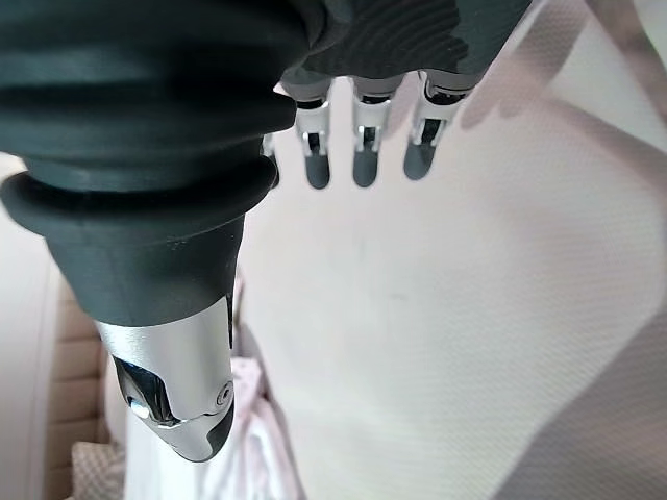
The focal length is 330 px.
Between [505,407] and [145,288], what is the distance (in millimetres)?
161

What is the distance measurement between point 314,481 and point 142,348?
7.79 inches

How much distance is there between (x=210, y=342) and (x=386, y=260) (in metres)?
0.14

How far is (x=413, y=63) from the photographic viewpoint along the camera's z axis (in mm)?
80

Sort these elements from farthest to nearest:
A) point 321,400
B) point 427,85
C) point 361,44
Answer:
point 321,400, point 427,85, point 361,44

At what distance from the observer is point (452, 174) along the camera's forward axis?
0.18 meters

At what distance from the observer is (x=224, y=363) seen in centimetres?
7.5

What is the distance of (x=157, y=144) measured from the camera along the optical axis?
4.3cm

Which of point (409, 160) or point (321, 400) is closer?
point (409, 160)

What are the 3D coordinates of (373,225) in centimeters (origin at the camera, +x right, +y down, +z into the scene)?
(3.3, -2.4, 19.8)

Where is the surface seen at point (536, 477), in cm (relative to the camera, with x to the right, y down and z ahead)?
(9.5, 9.3, 14.1)

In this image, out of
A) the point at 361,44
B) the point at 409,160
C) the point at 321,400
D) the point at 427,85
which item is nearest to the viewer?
the point at 361,44

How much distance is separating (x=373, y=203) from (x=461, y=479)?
149mm

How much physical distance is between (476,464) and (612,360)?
77mm

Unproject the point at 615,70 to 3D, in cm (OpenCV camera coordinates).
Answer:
(15.9, -10.4, 17.2)

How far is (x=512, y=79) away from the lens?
179 millimetres

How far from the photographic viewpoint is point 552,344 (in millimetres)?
150

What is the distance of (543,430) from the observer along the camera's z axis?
144 millimetres

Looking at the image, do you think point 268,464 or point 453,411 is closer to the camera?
point 453,411

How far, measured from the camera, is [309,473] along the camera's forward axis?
21.6 cm

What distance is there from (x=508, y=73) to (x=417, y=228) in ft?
0.32

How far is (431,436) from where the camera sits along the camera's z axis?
0.16m

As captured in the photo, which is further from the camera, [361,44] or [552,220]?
[552,220]
